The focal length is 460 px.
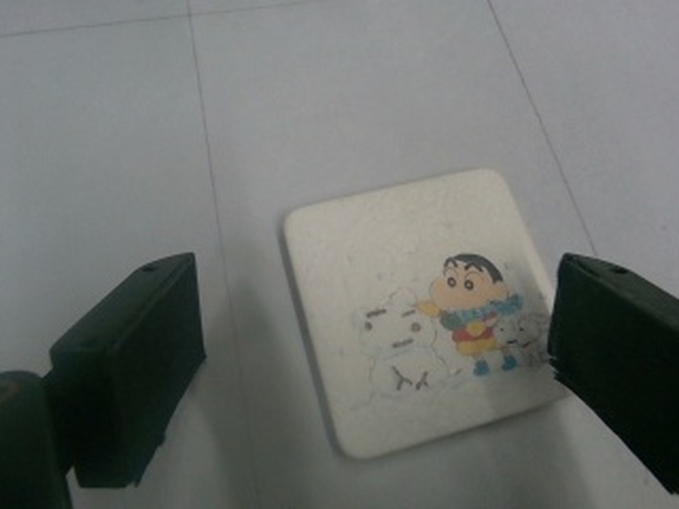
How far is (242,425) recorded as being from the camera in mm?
99

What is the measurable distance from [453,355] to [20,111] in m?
0.13

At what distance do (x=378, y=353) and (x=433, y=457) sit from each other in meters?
0.03

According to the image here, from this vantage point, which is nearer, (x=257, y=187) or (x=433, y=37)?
(x=257, y=187)

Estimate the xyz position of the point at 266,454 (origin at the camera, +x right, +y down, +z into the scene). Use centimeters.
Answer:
(-1.5, 4.2, 9.7)

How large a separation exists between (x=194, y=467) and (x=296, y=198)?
66mm

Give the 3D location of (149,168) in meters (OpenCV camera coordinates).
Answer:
(-0.049, -0.022, 0.117)

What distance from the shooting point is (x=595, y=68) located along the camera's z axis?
0.14 m

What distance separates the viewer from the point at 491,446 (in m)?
0.10

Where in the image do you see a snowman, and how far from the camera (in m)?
(399, 329), 0.101 m

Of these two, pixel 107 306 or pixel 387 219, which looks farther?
pixel 387 219

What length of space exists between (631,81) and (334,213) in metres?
0.10

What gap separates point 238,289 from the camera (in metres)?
0.11

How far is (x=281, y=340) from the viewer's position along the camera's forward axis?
106mm

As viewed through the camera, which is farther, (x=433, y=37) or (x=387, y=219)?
(x=433, y=37)

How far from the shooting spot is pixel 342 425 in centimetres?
9.5

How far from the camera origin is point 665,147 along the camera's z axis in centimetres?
13.1

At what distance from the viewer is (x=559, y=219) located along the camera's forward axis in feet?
0.40
